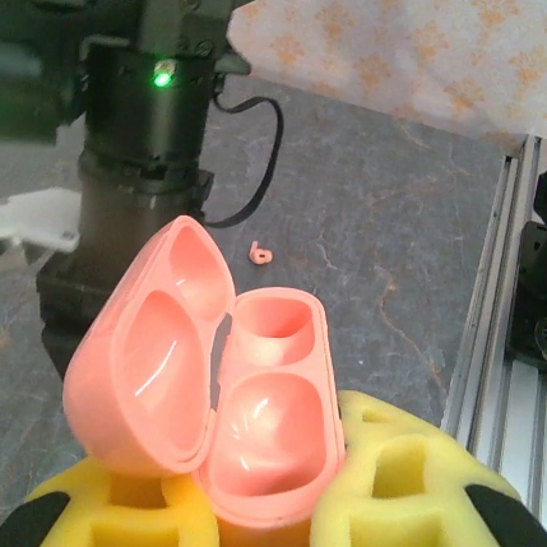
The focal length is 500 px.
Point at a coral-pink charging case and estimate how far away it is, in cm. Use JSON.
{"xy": [263, 457], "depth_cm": 7.3}
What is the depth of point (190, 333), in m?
0.081
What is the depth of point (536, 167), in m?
0.667
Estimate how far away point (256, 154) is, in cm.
64.7
